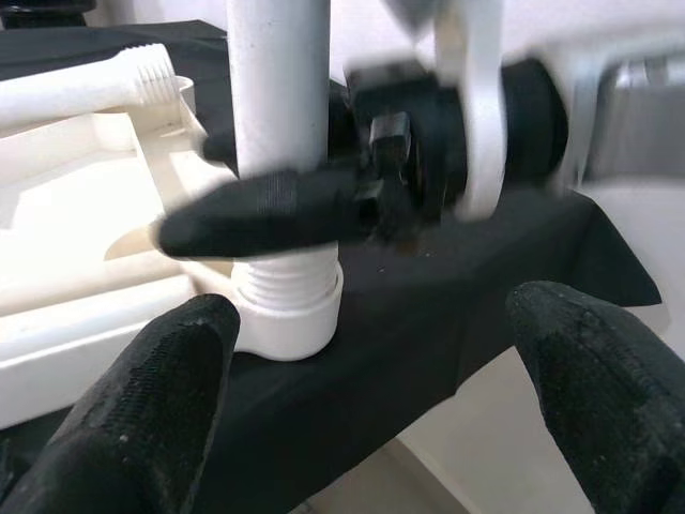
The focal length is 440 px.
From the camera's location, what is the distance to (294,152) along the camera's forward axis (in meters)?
0.151

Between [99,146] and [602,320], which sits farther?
[99,146]

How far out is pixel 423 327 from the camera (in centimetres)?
27.7

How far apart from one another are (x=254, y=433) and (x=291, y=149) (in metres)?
0.144

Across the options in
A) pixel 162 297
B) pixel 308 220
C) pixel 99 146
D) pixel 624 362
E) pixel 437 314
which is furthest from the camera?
pixel 99 146

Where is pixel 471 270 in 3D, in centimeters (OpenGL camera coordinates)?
(8.7, -0.9, -30.3)

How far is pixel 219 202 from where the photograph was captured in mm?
130

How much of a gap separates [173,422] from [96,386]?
13 mm

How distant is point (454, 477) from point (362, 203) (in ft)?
2.698

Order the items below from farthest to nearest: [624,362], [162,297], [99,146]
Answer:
[99,146] > [162,297] > [624,362]

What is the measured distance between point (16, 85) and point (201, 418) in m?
0.404

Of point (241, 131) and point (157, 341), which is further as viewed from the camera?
point (241, 131)

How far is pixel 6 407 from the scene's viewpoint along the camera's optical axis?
6.96 inches

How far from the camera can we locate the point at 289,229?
130mm

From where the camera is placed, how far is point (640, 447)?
0.061 m

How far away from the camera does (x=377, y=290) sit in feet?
0.925

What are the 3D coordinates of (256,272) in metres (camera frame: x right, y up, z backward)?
(-0.042, -0.007, -0.203)

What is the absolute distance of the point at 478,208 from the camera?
148 mm

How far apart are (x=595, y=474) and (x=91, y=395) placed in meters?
0.081

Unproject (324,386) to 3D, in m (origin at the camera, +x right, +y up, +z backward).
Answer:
(-0.012, -0.070, -0.236)

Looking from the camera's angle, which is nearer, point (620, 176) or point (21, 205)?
point (620, 176)

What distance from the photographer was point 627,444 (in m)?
0.063

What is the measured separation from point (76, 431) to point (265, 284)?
14.8cm
